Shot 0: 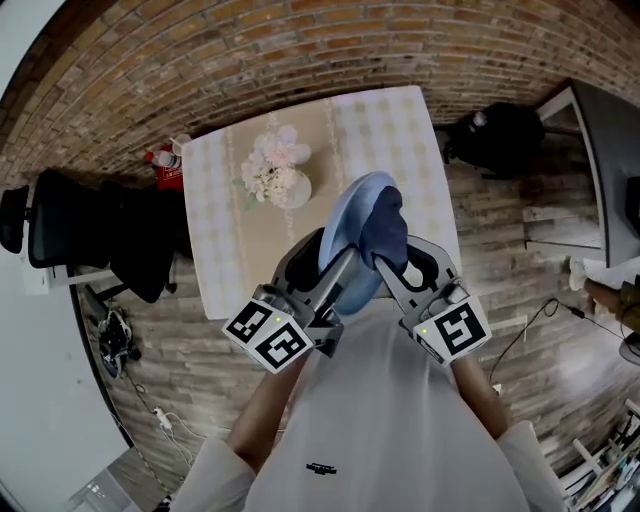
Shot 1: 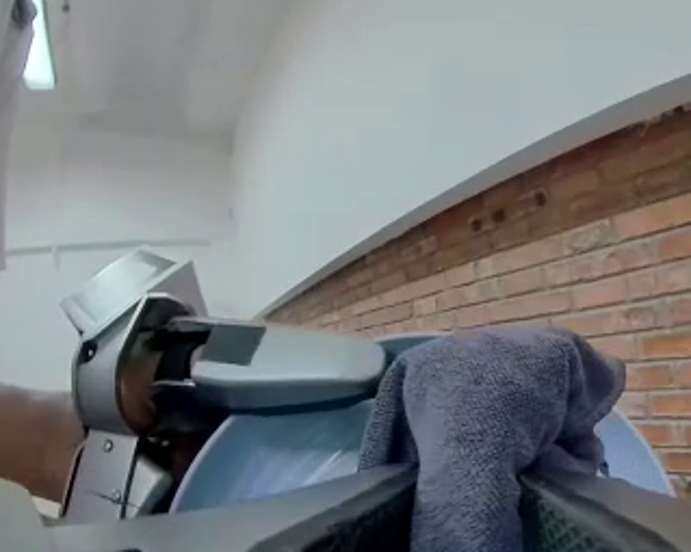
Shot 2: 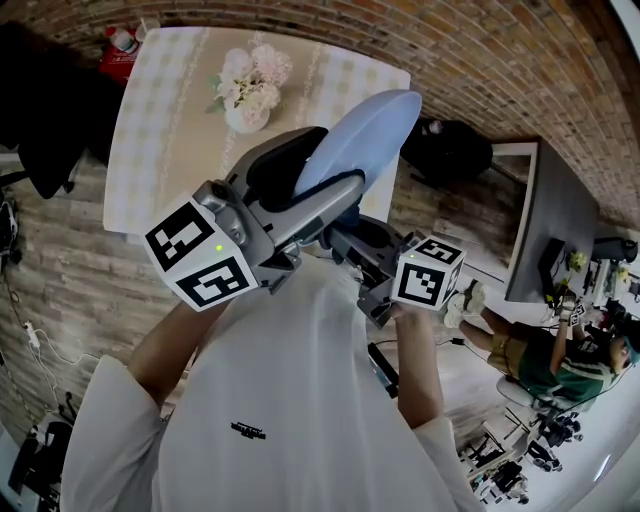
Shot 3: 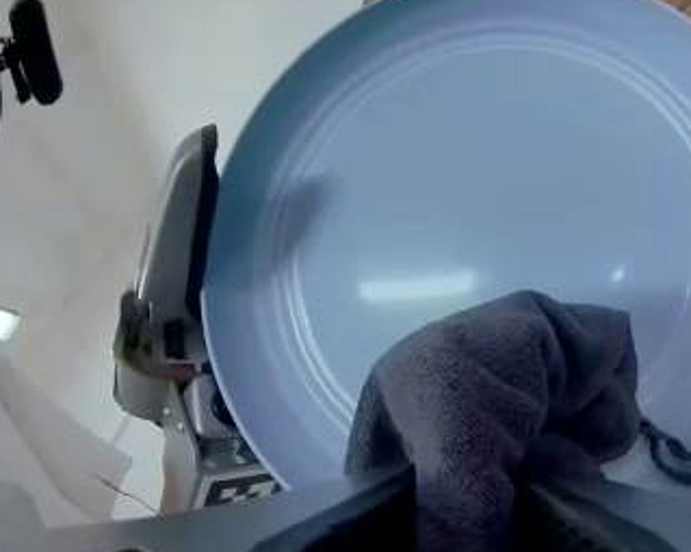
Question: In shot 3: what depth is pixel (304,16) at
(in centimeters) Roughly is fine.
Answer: 59

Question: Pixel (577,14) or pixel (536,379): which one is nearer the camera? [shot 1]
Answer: pixel (536,379)

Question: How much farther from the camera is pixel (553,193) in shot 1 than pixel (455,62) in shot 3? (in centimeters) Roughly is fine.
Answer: 47

